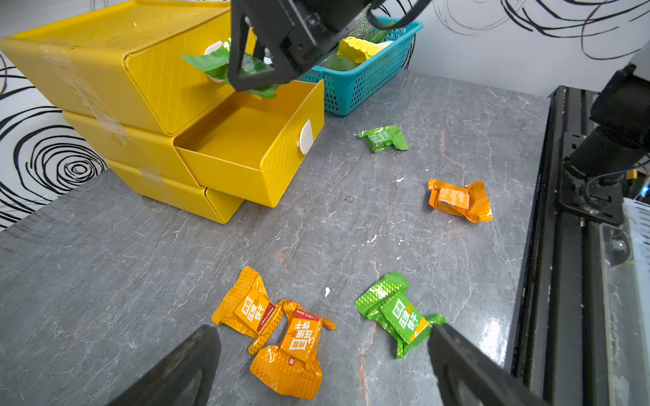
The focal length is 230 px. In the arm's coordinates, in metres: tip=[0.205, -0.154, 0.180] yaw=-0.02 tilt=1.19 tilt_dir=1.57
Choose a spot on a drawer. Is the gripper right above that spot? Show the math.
Drawer: pixel (213, 205)
Where the gripper would land: (331, 382)
Error right in the picture ~ -0.159 m
Error up in the picture ~ 0.185 m
Picture right, in the arm's axes = (cos(yaw), sin(yaw)) = (cos(-0.02), sin(-0.02)) = (1.000, -0.020)
Picture up, in the arm's axes = (-sin(yaw), cos(yaw)) = (0.020, 1.000)
Move = error right * picture right + error up * picture up = -0.159 * (1.000, -0.020) + 0.185 * (0.020, 1.000) = (-0.155, 0.188) m
Target = tip + move = (0.205, -0.154) + (-0.155, 0.188) = (0.050, 0.034) m
Length of the move = sqrt((-0.155)**2 + 0.188**2) = 0.244 m
Lined up (within 0.02 m)? 0.244 >= 0.02, so no
